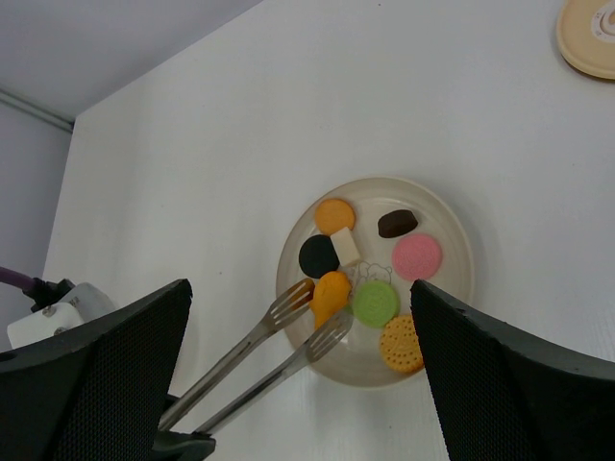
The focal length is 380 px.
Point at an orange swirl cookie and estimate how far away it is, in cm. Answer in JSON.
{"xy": [400, 351], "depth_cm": 31.4}
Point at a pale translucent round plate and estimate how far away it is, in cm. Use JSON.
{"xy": [353, 364], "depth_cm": 34.8}
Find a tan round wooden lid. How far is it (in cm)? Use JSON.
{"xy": [586, 23], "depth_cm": 31.4}
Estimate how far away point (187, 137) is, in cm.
60.7
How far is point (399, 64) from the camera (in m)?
0.420
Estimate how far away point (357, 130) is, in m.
0.428
